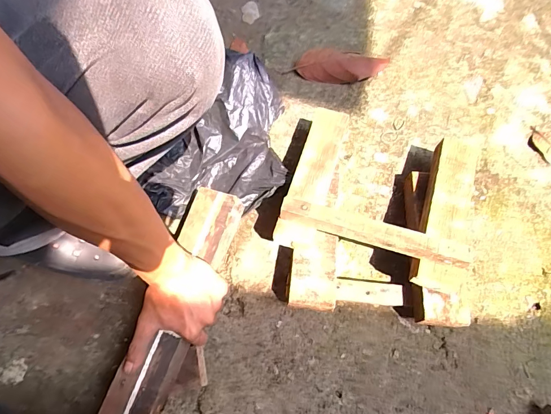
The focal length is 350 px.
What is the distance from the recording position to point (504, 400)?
477 millimetres

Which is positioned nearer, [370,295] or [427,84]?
[370,295]

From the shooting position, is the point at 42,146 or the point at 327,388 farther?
the point at 327,388

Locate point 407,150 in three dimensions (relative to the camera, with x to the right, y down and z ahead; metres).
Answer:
(0.222, -0.095, 0.589)

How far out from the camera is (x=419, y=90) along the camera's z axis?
62.9 cm

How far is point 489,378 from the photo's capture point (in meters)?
0.486

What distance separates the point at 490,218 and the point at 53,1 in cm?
60.3

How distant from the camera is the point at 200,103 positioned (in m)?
0.284

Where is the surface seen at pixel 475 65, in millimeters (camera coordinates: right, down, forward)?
(368, -260, 645)

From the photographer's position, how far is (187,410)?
480 millimetres

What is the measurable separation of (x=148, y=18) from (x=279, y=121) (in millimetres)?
391

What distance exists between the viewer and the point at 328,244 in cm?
49.2

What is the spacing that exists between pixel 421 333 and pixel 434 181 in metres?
0.219

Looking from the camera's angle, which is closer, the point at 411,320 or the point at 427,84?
the point at 411,320

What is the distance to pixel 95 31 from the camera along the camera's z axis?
0.722 feet

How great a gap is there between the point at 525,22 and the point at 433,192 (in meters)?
0.471

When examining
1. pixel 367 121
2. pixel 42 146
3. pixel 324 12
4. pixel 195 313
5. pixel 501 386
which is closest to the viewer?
pixel 42 146

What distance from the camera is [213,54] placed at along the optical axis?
25.0 cm

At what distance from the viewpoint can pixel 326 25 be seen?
2.172 feet

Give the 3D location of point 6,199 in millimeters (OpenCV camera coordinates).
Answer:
(-232, -7, 302)

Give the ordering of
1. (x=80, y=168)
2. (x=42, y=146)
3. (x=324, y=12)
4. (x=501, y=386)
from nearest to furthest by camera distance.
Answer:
1. (x=42, y=146)
2. (x=80, y=168)
3. (x=501, y=386)
4. (x=324, y=12)

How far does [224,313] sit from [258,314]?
5.2 centimetres

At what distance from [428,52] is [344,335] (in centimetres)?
52.9
